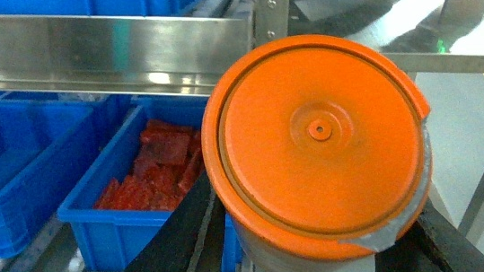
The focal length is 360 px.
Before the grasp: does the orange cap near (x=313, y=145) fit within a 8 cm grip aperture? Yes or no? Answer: Yes.
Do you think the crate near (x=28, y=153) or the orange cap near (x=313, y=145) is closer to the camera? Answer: The orange cap.
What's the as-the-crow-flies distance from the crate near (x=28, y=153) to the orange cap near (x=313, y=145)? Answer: Approximately 127.1 cm.
